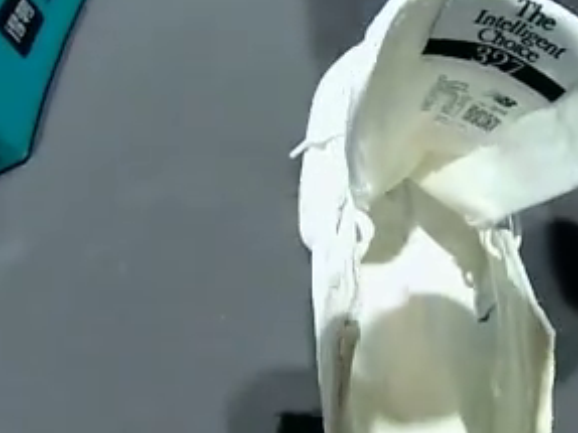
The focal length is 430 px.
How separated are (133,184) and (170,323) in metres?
0.100

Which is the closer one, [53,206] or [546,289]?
[546,289]

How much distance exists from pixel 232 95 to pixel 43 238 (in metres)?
0.169

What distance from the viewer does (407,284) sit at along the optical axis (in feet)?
0.693

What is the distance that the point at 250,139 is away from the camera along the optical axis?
273 millimetres

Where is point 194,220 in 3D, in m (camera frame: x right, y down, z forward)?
(-0.058, 0.001, 0.260)

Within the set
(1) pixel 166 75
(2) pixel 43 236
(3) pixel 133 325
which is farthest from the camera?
(1) pixel 166 75

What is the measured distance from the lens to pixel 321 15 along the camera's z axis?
310 mm

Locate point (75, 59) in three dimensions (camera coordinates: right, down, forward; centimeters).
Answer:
(-20.8, -15.8, 35.1)

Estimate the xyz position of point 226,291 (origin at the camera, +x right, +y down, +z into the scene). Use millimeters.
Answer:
(-36, 41, 239)

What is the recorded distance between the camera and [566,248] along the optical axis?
0.694ft

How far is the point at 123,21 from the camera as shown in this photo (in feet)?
1.170

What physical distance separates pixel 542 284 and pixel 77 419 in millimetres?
298

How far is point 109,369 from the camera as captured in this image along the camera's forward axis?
0.776 ft

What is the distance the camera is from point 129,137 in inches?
11.65

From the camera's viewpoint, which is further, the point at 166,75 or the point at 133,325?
the point at 166,75

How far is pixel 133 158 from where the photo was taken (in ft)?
0.945

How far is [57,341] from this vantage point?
9.89 inches

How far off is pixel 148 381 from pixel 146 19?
0.305 m

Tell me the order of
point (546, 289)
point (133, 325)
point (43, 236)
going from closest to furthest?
point (546, 289) < point (133, 325) < point (43, 236)

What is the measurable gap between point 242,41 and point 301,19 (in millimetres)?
47

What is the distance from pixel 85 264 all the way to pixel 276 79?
0.176m

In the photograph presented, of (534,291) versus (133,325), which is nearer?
(534,291)
